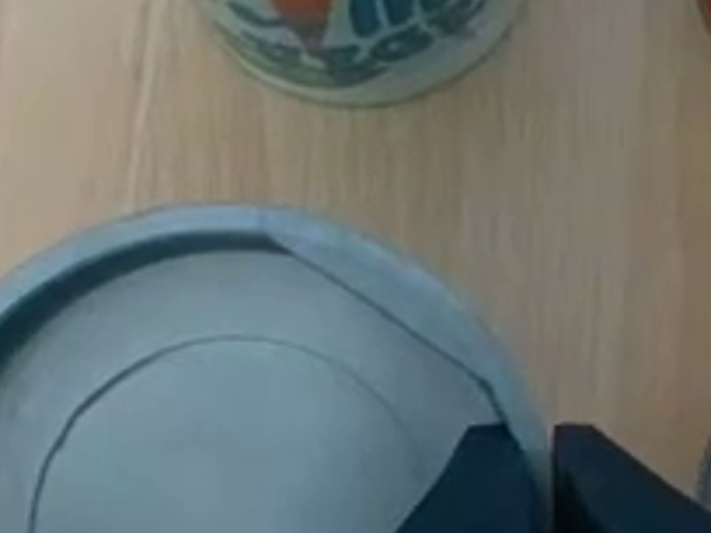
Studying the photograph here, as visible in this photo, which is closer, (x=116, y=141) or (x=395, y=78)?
(x=395, y=78)

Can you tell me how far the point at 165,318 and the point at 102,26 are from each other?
0.885ft

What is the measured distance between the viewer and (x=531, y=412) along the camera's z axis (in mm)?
104

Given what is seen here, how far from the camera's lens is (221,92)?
0.201 meters

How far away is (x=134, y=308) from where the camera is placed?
11.5 cm

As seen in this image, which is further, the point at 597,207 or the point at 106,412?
the point at 597,207

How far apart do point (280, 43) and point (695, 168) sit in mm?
74

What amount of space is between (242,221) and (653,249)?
10.1 cm

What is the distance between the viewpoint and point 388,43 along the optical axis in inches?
6.81

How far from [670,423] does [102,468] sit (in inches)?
4.17

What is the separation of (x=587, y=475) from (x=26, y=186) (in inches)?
11.62

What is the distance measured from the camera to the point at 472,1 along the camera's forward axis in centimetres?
16.8

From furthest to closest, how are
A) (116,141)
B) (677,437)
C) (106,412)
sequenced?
(116,141), (677,437), (106,412)

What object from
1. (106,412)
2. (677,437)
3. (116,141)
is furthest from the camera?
(116,141)

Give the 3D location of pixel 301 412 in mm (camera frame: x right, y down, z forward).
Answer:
(-5, 14, 111)

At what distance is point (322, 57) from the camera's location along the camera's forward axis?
17.7 centimetres

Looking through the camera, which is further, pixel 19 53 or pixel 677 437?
pixel 19 53

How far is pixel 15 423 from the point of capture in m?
0.114

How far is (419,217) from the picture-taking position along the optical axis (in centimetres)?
19.4

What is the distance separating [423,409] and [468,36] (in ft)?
0.291

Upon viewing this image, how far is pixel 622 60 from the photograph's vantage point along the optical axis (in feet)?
0.643

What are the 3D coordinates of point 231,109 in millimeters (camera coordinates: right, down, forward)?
(-21, -28, 200)

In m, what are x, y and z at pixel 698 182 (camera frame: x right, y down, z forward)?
(0.059, -0.014, 0.191)
